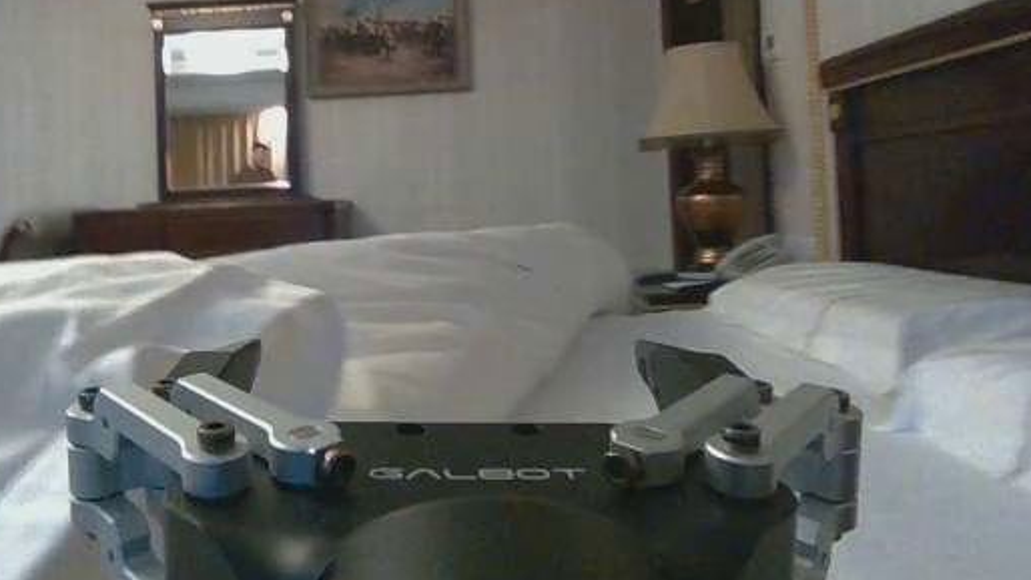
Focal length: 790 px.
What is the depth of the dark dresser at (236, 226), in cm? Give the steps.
True size ≈ 116.5 cm
Opposite edges: (77, 237), (347, 220)
Size in the image = sqrt((347 - 77)^2 + (237 - 220)^2) = 271 px
Depth = focal length * true size / size in the image = 790 * 116.5 / 271 = 339.6 cm
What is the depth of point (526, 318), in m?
1.175
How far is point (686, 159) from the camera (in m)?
3.539
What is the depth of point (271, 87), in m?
3.825
